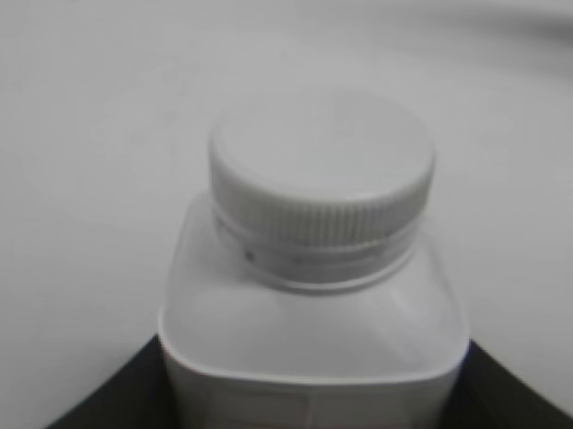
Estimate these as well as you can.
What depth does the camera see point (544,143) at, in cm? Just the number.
32.4
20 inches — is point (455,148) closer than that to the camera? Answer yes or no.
yes
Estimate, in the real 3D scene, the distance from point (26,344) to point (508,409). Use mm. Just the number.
176
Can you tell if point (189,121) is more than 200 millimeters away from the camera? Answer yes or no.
yes
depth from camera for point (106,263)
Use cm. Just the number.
22.5
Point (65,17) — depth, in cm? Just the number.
37.8
